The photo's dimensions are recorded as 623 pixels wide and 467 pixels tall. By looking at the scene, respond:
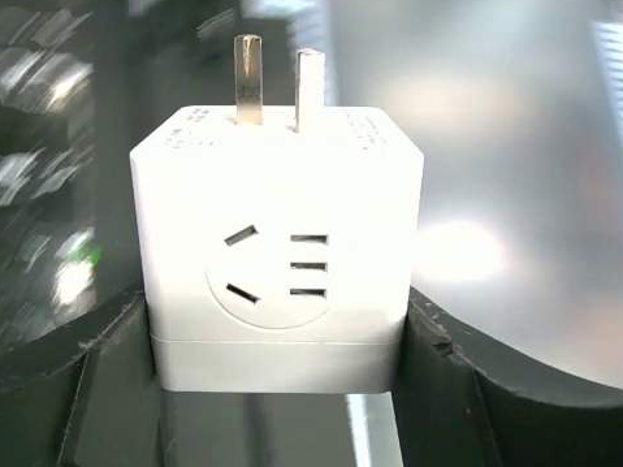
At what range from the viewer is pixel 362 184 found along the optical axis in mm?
101

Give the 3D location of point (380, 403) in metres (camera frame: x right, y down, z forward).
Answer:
(0.048, 0.119, 0.359)

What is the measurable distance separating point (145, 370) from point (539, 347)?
15.40 inches

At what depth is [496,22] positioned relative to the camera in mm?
486

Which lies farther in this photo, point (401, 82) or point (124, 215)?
point (401, 82)

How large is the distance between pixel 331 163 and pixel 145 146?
38mm

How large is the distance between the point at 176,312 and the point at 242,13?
32.4 centimetres

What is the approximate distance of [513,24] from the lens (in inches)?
19.51

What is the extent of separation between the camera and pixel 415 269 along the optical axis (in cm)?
39.3

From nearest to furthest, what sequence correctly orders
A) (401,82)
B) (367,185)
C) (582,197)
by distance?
(367,185) < (401,82) < (582,197)

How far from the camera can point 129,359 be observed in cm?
10.1

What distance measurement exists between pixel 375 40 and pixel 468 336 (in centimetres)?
37.2

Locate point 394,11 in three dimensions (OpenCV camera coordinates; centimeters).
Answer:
(7.2, -19.4, 44.0)

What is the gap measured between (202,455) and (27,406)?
272 millimetres

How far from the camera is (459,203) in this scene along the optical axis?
42.4cm

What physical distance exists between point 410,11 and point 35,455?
0.462 m

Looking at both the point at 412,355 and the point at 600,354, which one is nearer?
the point at 412,355

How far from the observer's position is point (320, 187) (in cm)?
10.0

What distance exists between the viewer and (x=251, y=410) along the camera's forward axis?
0.321 m

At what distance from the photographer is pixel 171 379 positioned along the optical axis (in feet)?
0.388

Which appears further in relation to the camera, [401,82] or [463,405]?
[401,82]

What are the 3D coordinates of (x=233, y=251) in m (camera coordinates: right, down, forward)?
(-0.016, 0.004, 0.105)

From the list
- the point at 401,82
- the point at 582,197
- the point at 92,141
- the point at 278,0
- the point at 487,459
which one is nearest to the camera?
the point at 487,459
